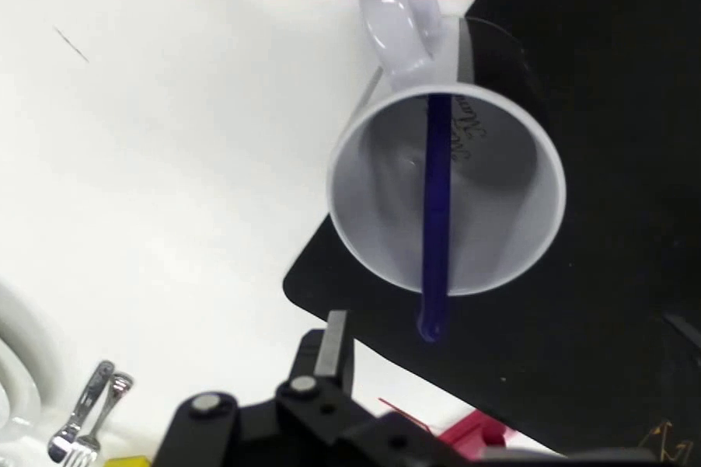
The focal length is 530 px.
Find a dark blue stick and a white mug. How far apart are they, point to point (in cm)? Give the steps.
Dark blue stick: at (433, 315), depth ≈ 20.9 cm
White mug: at (453, 55), depth ≈ 19.2 cm
Difference across the image ≈ 9.6 cm
Depth difference = 20.9 − 19.2 = 1.7 cm
Total distance = √(difference across the image² + depth difference²) = √(9.6² + 1.7²) = 9.7 cm
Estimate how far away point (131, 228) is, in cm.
35.7
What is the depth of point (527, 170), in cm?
24.7
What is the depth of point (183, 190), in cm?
33.2
